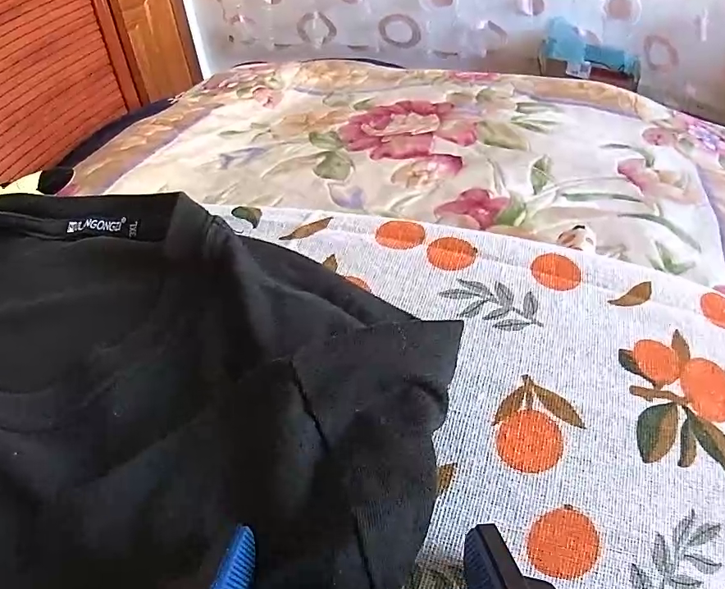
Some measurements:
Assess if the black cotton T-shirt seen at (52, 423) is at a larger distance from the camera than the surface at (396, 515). Yes.
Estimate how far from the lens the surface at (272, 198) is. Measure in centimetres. 71.2 centimetres.
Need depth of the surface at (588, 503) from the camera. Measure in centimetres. 12.8 centimetres.
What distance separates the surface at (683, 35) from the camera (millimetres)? 1247 millimetres.
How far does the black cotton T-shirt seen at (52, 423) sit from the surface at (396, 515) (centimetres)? 11.9 centimetres.
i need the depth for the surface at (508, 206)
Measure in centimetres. 64.8 centimetres.
